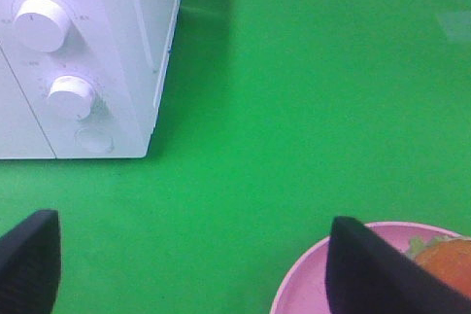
How much should the end effector move right or left, up or down, and forward or back to get to the burger at [470, 268]?
a) 15 cm right; 10 cm up; 12 cm forward
b) 15 cm left; 10 cm down; 12 cm forward
c) 15 cm right; 10 cm down; 12 cm forward
d) 15 cm left; 10 cm up; 12 cm forward
c) 15 cm right; 10 cm down; 12 cm forward

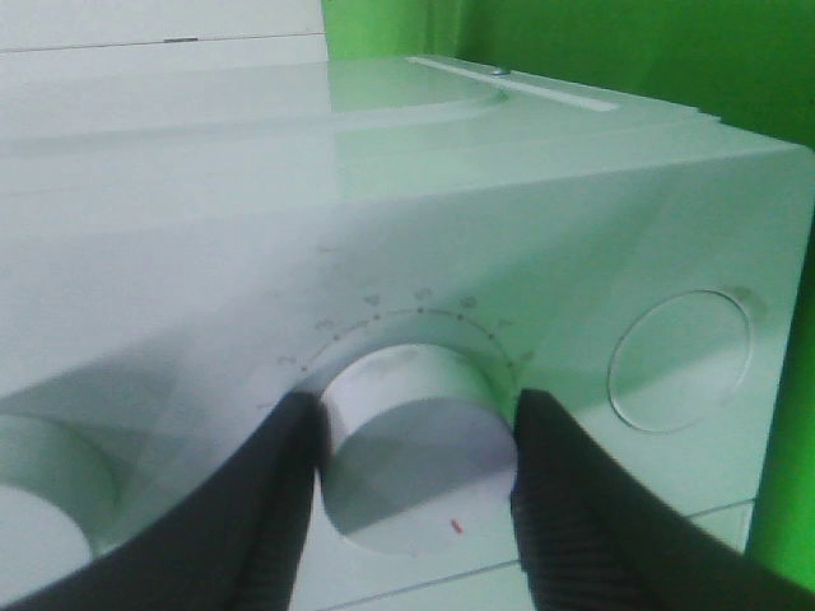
How much should the end effector move right or left, up or down, and forward or back to get to the flat round button?
a) 6 cm right; 1 cm up; 2 cm forward
b) 6 cm left; 1 cm up; 2 cm forward
a) 6 cm right; 1 cm up; 2 cm forward

